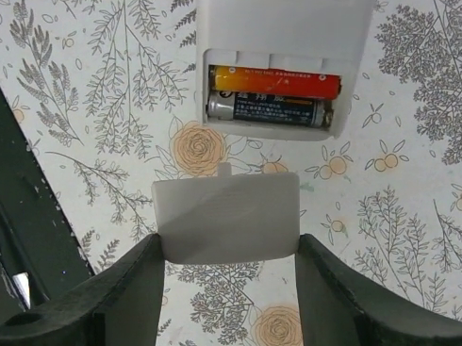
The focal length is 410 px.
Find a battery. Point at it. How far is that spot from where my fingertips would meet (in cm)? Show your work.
Where the fingertips would meet: pixel (229, 242), depth ≈ 14.9 cm
Battery: pixel (232, 78), depth ≈ 13.4 cm
Forward = object depth - fingertip depth = 13.4 - 14.9 = -1.5 cm
Right of the fingertips ≈ 0.1 cm
Down from the fingertips ≈ -5.6 cm
Straight-line distance = sqrt(forward^2 + right^2 + down^2) = sqrt((-1.5)^2 + 0.1^2 + (-5.6)^2) = 5.8 cm
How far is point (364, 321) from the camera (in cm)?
7.0
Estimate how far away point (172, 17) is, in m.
0.285
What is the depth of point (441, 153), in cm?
28.0
